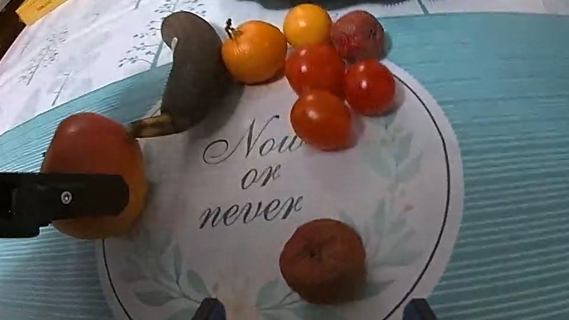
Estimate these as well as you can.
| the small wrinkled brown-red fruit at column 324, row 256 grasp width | 32 mm |
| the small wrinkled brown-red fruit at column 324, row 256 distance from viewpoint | 127 mm |
